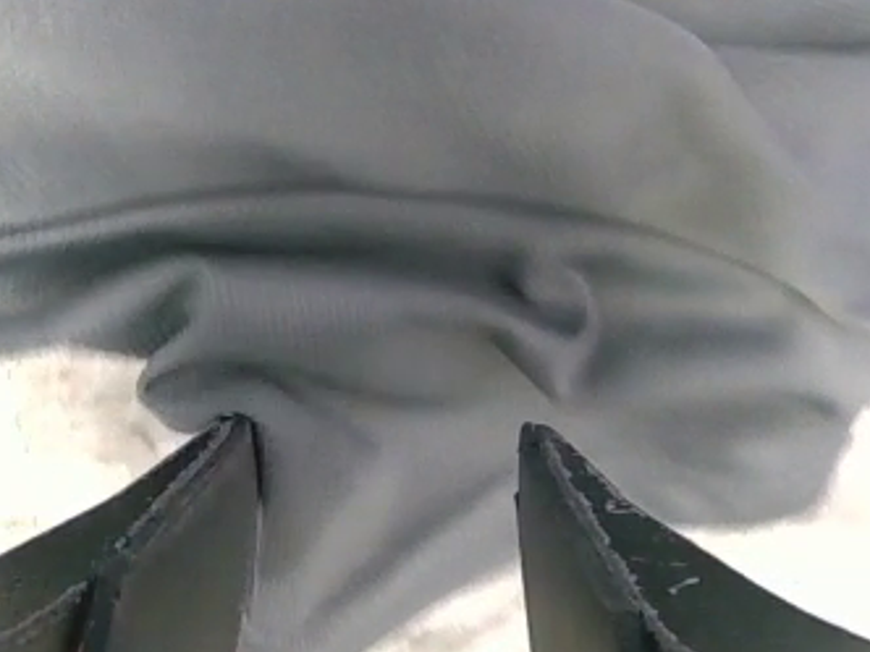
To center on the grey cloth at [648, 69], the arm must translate right.
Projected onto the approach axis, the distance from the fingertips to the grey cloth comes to 3.6 centimeters.
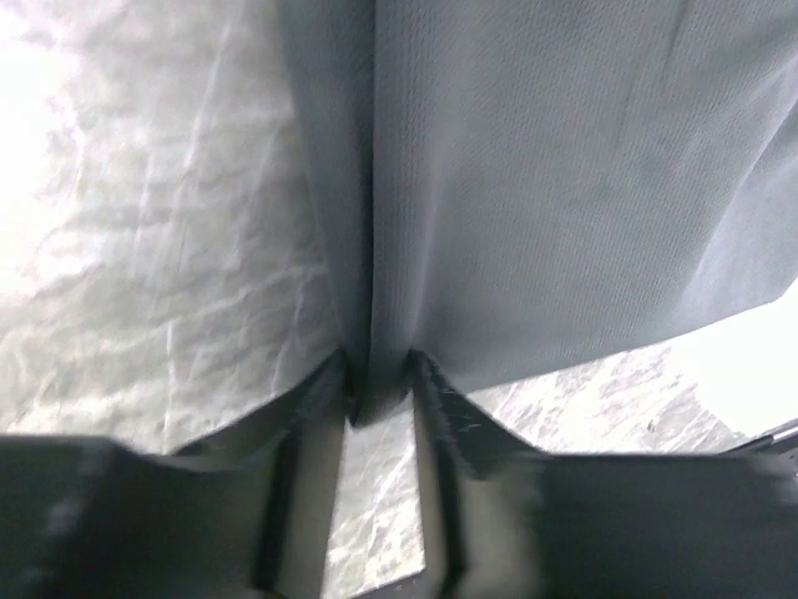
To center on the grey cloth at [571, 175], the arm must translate right.
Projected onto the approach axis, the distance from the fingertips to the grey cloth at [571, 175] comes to 3.6 centimeters.
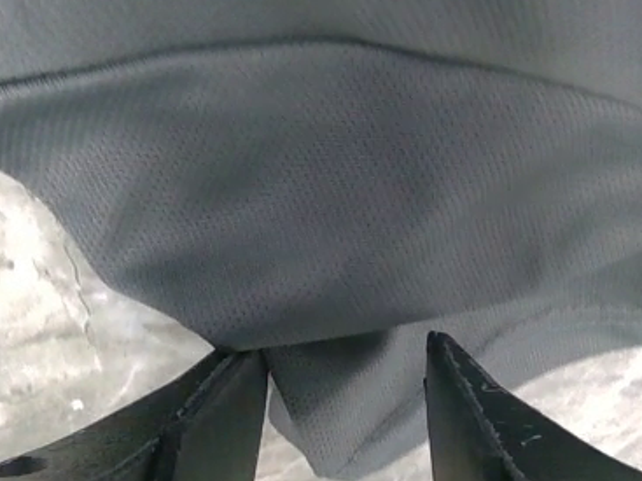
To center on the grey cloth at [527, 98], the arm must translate right.
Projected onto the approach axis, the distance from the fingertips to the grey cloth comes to 1.6 centimeters.
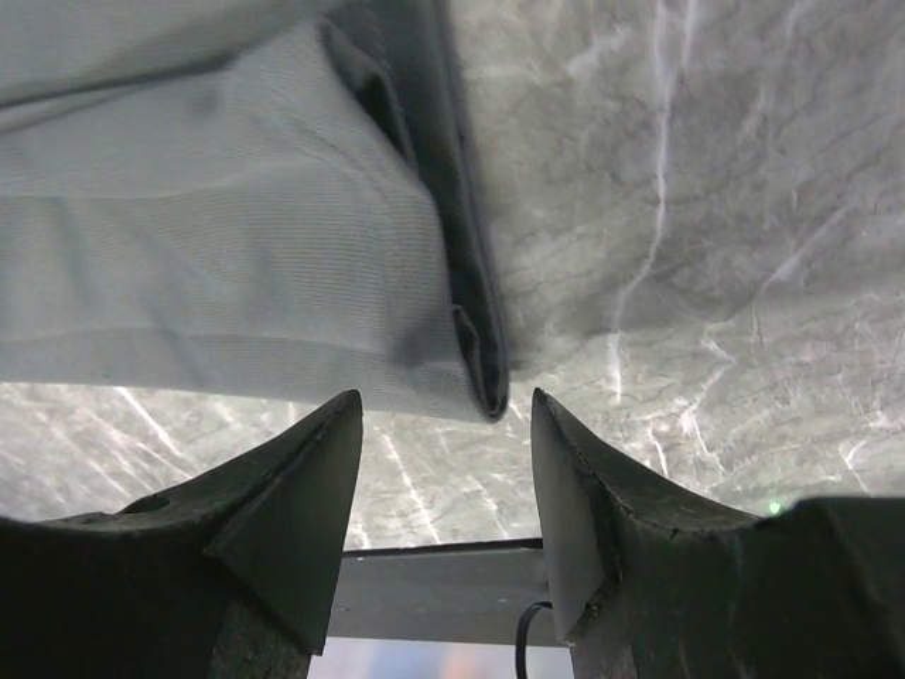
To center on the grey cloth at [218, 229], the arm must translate left.
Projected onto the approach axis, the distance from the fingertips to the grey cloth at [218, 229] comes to 4.4 centimeters.
